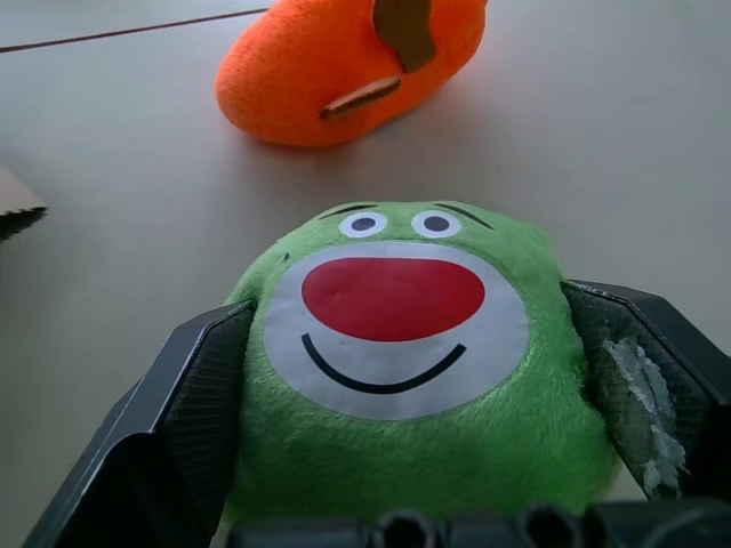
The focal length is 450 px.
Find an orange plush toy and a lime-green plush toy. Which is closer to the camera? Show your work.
Orange plush toy: pixel (321, 71), depth ≈ 14.9 cm
Lime-green plush toy: pixel (415, 368), depth ≈ 7.9 cm
Depths: 7.9 < 14.9
Closer to the camera: lime-green plush toy
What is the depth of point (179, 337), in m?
0.076
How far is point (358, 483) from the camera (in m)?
0.071
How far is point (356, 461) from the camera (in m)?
0.071
